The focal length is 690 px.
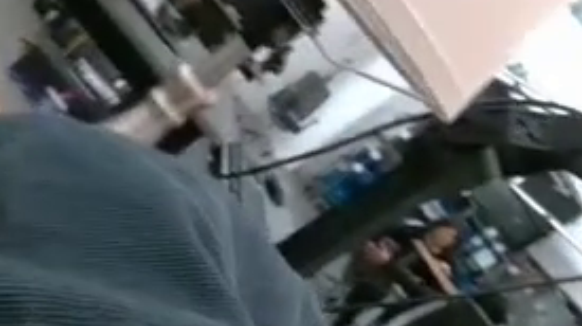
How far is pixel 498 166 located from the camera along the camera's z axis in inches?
26.12

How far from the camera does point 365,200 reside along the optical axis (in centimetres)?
68.8

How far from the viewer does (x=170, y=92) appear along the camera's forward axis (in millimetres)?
511

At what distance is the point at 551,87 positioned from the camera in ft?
17.30

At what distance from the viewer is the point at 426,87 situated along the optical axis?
44.9 centimetres
